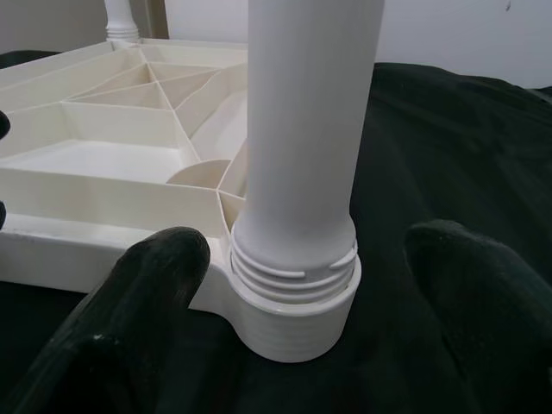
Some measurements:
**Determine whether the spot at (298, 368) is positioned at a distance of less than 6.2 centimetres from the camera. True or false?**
false

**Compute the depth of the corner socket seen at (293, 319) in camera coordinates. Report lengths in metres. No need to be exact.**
0.13 metres

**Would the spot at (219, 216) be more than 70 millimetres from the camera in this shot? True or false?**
true

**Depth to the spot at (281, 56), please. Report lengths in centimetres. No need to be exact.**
9 centimetres

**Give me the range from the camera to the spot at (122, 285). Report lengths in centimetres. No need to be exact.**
7 centimetres

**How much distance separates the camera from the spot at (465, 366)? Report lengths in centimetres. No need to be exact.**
8 centimetres

